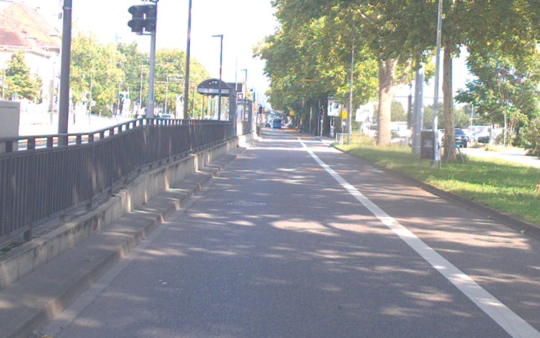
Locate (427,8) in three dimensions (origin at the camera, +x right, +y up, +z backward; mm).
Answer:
(5564, 5375, -31270)

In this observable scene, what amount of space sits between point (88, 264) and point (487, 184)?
14.0m

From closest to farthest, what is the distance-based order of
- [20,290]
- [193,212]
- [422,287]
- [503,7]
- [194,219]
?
[20,290] → [422,287] → [194,219] → [193,212] → [503,7]

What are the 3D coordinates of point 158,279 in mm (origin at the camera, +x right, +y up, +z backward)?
(-1080, -1019, -8798)

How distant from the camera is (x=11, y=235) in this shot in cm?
803

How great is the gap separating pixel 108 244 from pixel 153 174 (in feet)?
20.4

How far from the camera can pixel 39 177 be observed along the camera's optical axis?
8888 millimetres

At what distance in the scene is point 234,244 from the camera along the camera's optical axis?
450 inches

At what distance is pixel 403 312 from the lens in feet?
24.2

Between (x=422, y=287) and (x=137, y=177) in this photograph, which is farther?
(x=137, y=177)

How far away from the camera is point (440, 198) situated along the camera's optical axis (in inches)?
744

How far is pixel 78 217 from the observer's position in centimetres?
1067

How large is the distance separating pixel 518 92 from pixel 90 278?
7260cm

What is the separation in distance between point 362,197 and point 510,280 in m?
10.1

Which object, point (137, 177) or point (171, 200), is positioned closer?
point (137, 177)

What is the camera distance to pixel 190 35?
25451 mm

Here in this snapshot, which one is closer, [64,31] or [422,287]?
[422,287]

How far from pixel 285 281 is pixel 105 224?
151 inches

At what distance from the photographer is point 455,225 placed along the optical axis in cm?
1378

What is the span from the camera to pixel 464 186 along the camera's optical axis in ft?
62.8

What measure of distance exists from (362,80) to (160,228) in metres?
66.5

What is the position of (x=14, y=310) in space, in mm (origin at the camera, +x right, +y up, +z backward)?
(-1875, -985, -6730)

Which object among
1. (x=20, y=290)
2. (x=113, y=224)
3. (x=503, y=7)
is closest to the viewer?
(x=20, y=290)
